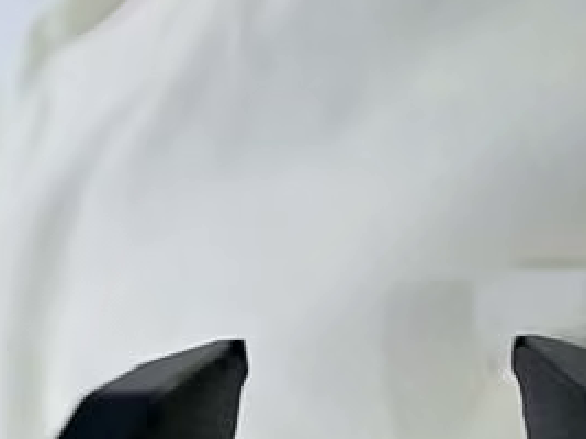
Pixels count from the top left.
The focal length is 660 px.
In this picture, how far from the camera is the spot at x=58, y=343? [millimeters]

225 millimeters.

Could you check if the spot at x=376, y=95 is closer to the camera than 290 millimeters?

Yes.

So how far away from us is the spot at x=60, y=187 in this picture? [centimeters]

25.4 centimeters.

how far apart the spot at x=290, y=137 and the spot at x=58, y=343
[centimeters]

10.4 centimeters.

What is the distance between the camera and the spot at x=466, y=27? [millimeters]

151 millimeters.

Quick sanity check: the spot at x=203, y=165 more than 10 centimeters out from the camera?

Yes.

